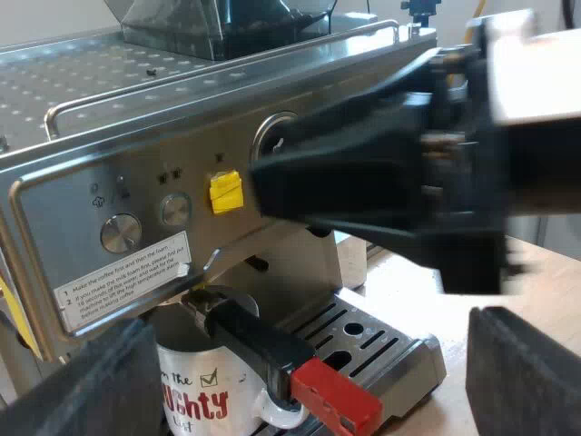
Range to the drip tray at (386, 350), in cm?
49.5

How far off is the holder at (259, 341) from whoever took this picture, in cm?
30.1

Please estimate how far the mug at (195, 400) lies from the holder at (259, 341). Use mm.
115

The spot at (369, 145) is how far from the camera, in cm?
19.6

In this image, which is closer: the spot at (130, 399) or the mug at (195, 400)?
spot at (130, 399)

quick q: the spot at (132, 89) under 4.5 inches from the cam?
no

